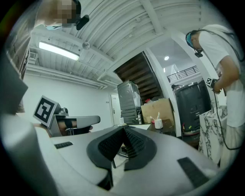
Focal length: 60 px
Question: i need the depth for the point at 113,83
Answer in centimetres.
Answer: ~288.7 cm.

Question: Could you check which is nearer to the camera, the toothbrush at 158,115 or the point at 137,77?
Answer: The toothbrush at 158,115.

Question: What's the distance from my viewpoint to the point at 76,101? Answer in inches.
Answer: ~81.5 in.

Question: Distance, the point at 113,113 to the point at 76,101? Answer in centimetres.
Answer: ~196.5 cm.

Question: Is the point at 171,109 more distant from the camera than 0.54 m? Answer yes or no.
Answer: Yes.

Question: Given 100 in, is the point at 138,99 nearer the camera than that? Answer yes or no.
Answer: Yes.

